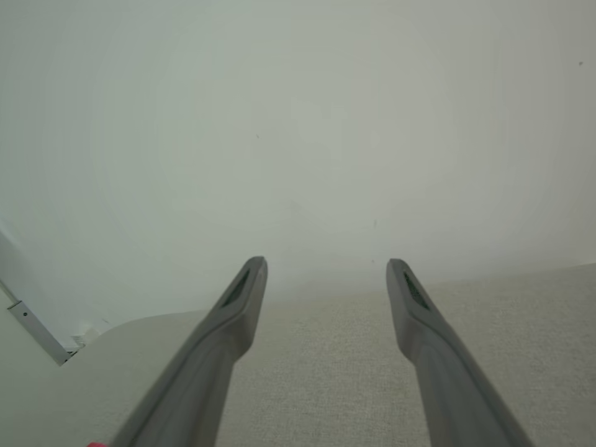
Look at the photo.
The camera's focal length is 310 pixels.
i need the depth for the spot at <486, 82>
17.5 inches.

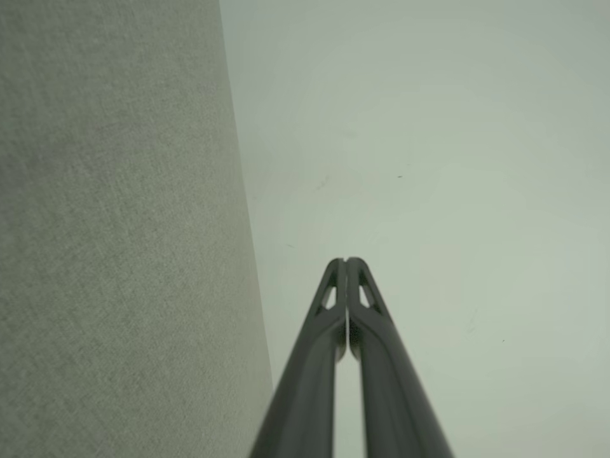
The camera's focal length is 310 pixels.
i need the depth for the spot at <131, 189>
6.8 inches.

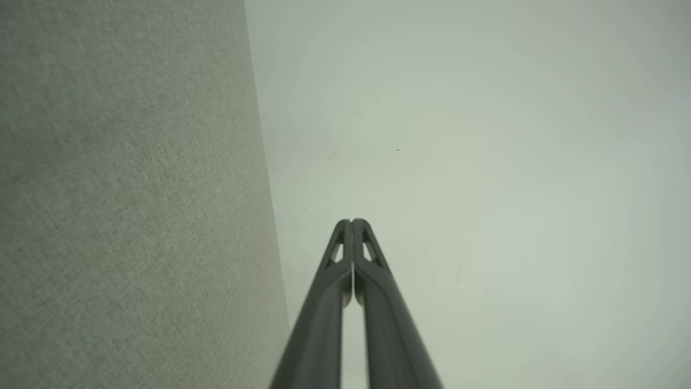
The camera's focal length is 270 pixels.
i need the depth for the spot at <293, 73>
21.1 inches.

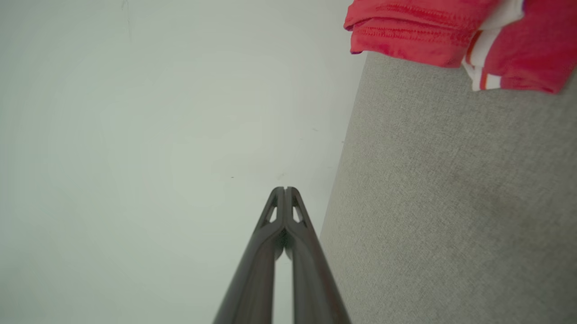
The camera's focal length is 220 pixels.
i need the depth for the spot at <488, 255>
4.8 inches.

